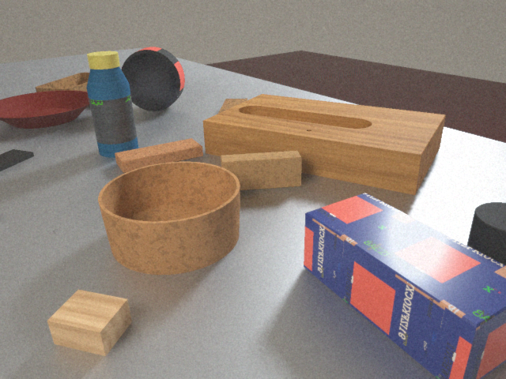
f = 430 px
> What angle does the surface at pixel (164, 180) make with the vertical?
3°.
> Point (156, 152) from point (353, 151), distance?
194 millimeters.
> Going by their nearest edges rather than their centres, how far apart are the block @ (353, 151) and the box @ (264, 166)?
15 millimeters.
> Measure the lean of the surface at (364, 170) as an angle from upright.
0°.
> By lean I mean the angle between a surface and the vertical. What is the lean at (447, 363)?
0°.
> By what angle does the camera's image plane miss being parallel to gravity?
26°.
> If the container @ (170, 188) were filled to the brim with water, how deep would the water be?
34 millimeters.
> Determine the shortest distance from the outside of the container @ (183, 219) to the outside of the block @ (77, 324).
40 millimeters.
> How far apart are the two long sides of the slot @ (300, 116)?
34 millimeters.
